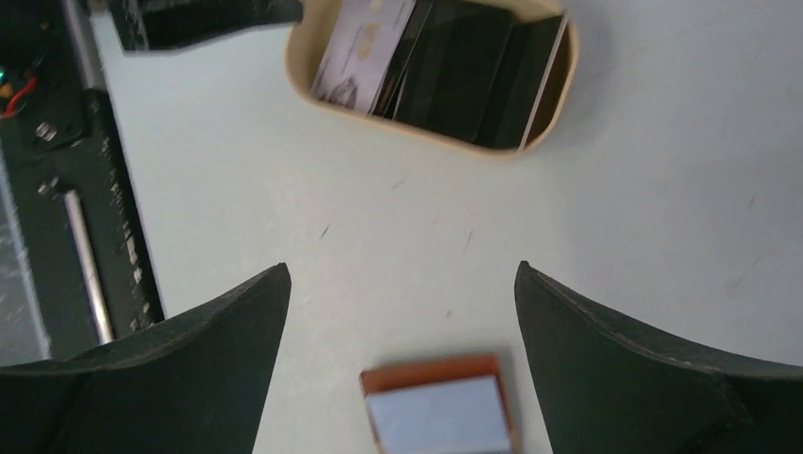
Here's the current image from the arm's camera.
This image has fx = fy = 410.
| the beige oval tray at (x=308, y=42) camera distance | 11.7 in |
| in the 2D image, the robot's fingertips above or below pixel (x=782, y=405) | above |
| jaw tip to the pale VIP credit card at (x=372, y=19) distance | 8.4 in |
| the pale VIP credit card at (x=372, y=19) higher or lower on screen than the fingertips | higher |
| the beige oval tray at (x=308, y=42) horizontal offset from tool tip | 2.7 in left |
